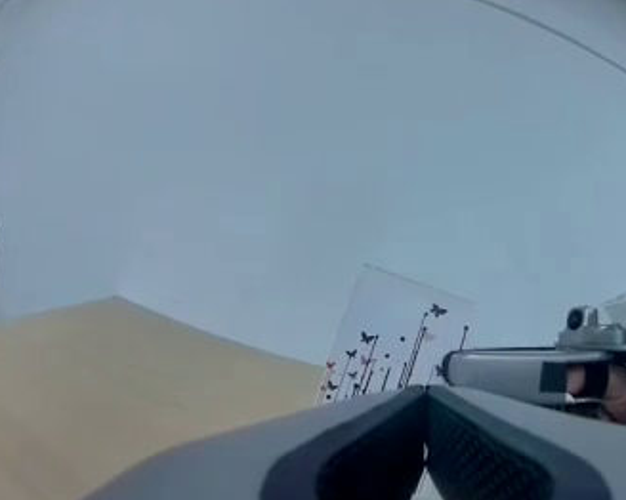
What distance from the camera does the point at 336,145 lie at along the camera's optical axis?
2.711 feet

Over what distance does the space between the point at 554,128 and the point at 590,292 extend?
1.947 ft

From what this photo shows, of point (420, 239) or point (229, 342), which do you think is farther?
point (229, 342)

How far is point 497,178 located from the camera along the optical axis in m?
0.724

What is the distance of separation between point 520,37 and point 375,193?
77.5 centimetres

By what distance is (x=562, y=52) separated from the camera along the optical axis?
0.635 m

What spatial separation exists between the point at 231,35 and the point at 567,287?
1.423 meters

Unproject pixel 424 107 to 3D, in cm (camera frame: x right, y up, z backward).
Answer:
(31.0, 43.5, -76.4)

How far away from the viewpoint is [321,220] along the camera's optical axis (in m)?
0.846

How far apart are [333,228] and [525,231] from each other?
59.5 cm

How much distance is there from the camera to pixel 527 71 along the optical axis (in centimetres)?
67.5

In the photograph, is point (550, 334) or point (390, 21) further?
point (390, 21)

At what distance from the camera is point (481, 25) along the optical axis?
70.3 cm

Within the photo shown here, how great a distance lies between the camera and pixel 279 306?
88.7 cm

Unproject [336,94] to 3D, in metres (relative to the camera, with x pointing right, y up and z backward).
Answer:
(0.049, 0.468, -0.820)

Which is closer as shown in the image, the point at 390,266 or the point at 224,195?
the point at 390,266

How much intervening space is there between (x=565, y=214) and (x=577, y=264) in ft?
0.584

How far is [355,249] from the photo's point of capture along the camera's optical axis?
828 millimetres

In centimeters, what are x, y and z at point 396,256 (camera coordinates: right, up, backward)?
(23.4, -2.0, -80.4)

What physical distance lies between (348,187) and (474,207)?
1.245ft

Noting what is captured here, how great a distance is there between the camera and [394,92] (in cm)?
78.2
